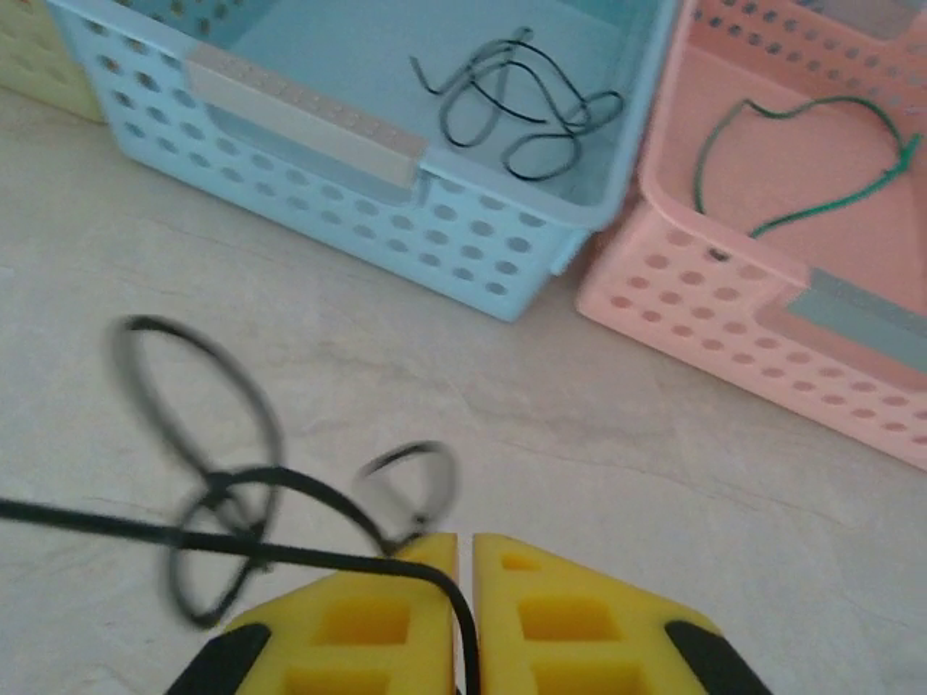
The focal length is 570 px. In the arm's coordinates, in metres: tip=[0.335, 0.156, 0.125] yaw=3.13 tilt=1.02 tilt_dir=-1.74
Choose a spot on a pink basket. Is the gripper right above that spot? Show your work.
Pink basket: at (806, 314)
Going straight down, the gripper lands at: (382, 628)
Offset right in the image ≈ 0.133 m
Offset up in the image ≈ 0.095 m
Image right, in the arm's axes = (cos(yaw), sin(yaw)) = (cos(3.13), sin(3.13)) = (-1.000, 0.012)
Image up, in the arm's axes = (-sin(yaw), cos(yaw)) = (-0.012, -1.000)
Move = offset right * image right + offset up * image up = 0.133 * (-1.000, 0.012) + 0.095 * (-0.012, -1.000) = (-0.134, -0.093) m
Goal = tip + move = (0.335, 0.156) + (-0.134, -0.093) = (0.201, 0.063) m
Length of the move = sqrt((-0.134)^2 + (-0.093)^2) = 0.163 m
Lined up (within 0.02 m)? 0.163 >= 0.02, so no
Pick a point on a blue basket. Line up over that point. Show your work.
Blue basket: at (287, 107)
Going straight down, the gripper lands at: (382, 628)
Offset right in the image ≈ -0.049 m
Offset up in the image ≈ 0.136 m
Image right, in the arm's axes = (cos(yaw), sin(yaw)) = (cos(3.13), sin(3.13)) = (-1.000, 0.012)
Image up, in the arm's axes = (-sin(yaw), cos(yaw)) = (-0.012, -1.000)
Move = offset right * image right + offset up * image up = -0.049 * (-1.000, 0.012) + 0.136 * (-0.012, -1.000) = (0.047, -0.137) m
Goal = tip + move = (0.335, 0.156) + (0.047, -0.137) = (0.382, 0.019) m
Length of the move = sqrt(0.047^2 + (-0.137)^2) = 0.145 m
Lined up before the move (within 0.02 m)? 0.145 >= 0.02, so no
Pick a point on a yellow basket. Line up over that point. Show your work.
Yellow basket: at (39, 71)
Going straight down, the gripper lands at: (382, 628)
Offset right in the image ≈ -0.160 m
Offset up in the image ≈ 0.205 m
Image right, in the arm's axes = (cos(yaw), sin(yaw)) = (cos(3.13), sin(3.13)) = (-1.000, 0.012)
Image up, in the arm's axes = (-sin(yaw), cos(yaw)) = (-0.012, -1.000)
Move = offset right * image right + offset up * image up = -0.160 * (-1.000, 0.012) + 0.205 * (-0.012, -1.000) = (0.158, -0.207) m
Goal = tip + move = (0.335, 0.156) + (0.158, -0.207) = (0.493, -0.051) m
Length of the move = sqrt(0.158^2 + (-0.207)^2) = 0.260 m
Lined up before the move (within 0.02 m)? 0.260 >= 0.02, so no
